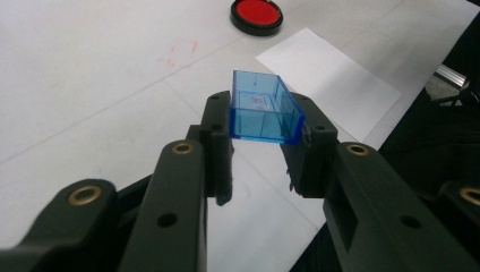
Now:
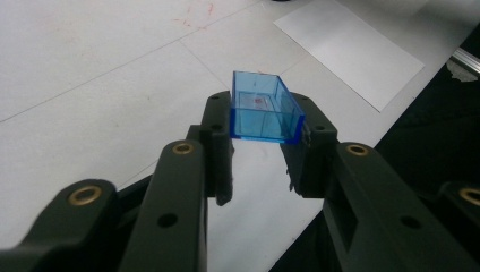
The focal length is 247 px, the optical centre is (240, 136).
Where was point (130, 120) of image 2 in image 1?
[113, 165]
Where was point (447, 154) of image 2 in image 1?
[428, 183]
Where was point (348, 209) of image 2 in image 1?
on the gripper
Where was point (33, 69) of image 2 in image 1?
[16, 116]
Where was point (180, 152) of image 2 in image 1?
on the gripper
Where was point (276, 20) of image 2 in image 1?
[258, 56]
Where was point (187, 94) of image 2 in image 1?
[170, 135]
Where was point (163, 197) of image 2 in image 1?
on the gripper
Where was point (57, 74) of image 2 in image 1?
[40, 120]
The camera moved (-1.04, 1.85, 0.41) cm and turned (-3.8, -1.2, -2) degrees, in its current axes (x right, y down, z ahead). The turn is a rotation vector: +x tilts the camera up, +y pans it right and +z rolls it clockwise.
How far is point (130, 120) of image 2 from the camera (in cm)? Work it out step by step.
Same point in image 1: (113, 165)
Lens distortion: small
With the camera's turn undone = (113, 165) rotated by (3.8, 1.2, 2) degrees = (119, 144)
Parallax in y = 144 - 120 = 24 px
Pixels from centre = 144 - 136 = 8 px
Depth = (focal length * move down - pixels from centre * move ahead) / parallax = (247 * 1.85 - 8 * 0.41) / 24 = (456.95 - 3.28) / 24 = 453.67 / 24 = 18.9 cm
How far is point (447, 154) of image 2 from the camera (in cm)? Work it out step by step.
Same point in image 1: (428, 183)
Lens distortion: small
With the camera's turn undone = (428, 183) rotated by (3.8, 1.2, 2) degrees = (433, 173)
Parallax in y = 173 - 154 = 19 px
Pixels from centre = 173 - 136 = 37 px
Depth = (focal length * move down - pixels from centre * move ahead) / parallax = (247 * 1.85 - 37 * 0.41) / 19 = (456.95 - 15.17) / 19 = 441.78 / 19 = 23.3 cm
